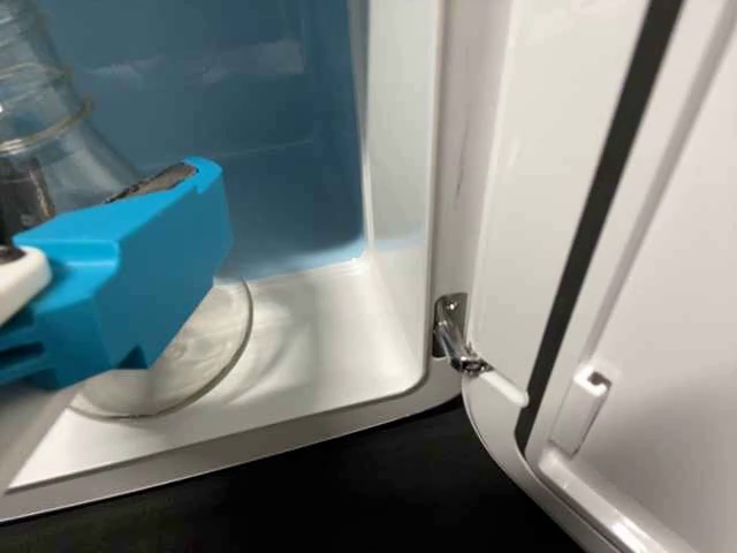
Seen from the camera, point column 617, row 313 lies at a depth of 5.0 in.
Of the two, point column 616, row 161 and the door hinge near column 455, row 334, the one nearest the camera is point column 616, row 161.
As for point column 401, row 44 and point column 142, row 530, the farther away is point column 142, row 530.
